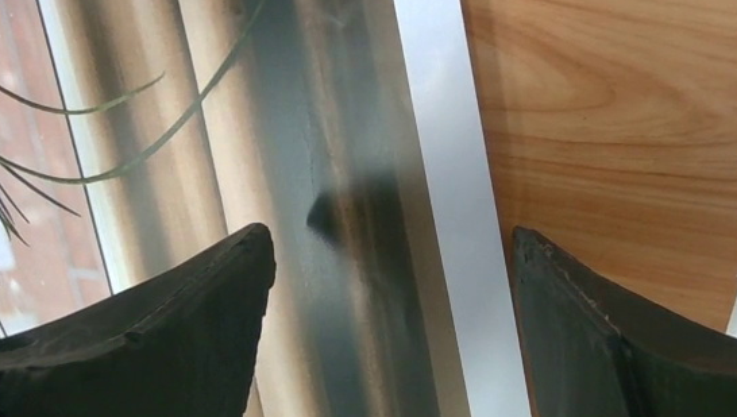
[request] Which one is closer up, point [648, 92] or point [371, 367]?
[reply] Point [648, 92].
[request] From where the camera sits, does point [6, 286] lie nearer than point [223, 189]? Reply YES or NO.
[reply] NO.
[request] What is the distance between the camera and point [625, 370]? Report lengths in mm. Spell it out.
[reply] Seventy-one millimetres.
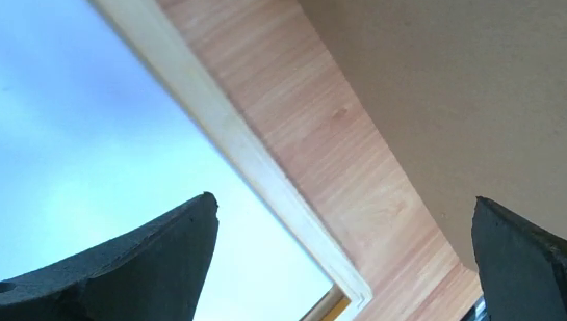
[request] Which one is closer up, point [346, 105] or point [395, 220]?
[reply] Point [346, 105].
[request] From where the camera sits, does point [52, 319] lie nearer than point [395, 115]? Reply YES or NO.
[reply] YES.
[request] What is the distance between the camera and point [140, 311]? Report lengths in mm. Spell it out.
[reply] Ninety-nine millimetres.
